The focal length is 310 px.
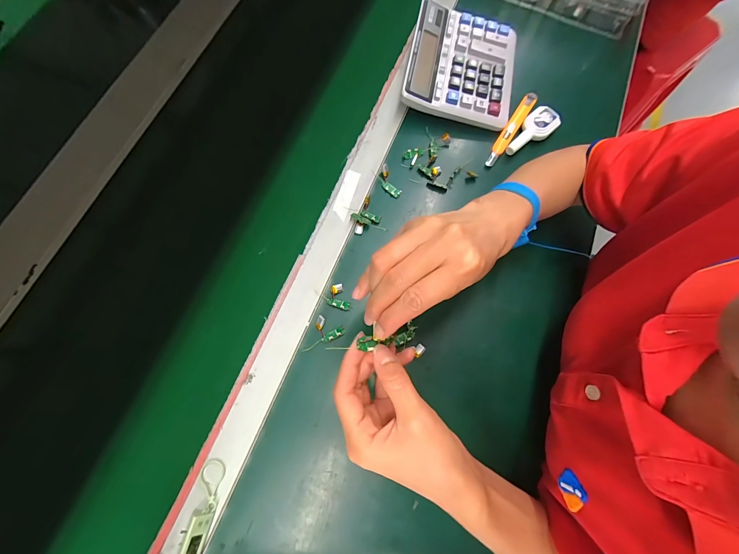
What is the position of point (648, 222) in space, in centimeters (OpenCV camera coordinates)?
(24.3, -4.8, 27.1)

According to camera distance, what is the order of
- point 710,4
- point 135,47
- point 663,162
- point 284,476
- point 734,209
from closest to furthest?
point 734,209
point 663,162
point 284,476
point 710,4
point 135,47

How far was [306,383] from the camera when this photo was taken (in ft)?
1.173

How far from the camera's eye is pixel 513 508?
243 millimetres

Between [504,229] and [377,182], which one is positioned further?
[377,182]

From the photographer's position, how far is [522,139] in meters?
0.430

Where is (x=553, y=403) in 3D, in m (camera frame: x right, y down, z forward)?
(0.175, 0.120, 0.296)

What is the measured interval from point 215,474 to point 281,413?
89 millimetres

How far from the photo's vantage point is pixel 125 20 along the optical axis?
905 mm

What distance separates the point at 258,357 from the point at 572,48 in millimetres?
694

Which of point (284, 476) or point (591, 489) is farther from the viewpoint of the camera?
point (284, 476)

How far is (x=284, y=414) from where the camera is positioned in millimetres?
346

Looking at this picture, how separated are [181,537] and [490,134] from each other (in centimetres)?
60.5

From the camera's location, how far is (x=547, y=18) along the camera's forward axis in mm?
511

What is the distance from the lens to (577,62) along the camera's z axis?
535 millimetres

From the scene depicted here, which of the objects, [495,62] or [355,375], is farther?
[495,62]

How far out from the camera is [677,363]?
19.1 centimetres

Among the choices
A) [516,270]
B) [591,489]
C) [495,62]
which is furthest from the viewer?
[495,62]

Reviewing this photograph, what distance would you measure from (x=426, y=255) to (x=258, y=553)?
0.346 metres

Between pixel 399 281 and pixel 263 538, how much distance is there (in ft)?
1.020

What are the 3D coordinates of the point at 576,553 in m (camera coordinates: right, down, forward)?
(0.161, 0.215, 0.241)

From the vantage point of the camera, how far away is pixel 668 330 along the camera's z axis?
193 millimetres

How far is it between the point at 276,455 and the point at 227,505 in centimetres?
6.6
